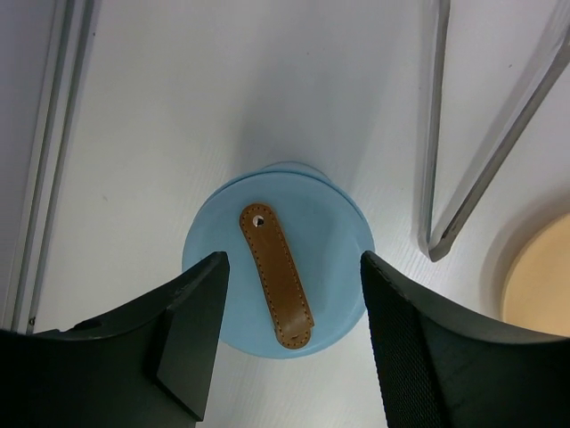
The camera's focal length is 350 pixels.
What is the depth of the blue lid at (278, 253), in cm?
19.1
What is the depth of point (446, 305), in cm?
8.8
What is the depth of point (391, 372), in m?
0.102
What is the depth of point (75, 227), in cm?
35.8
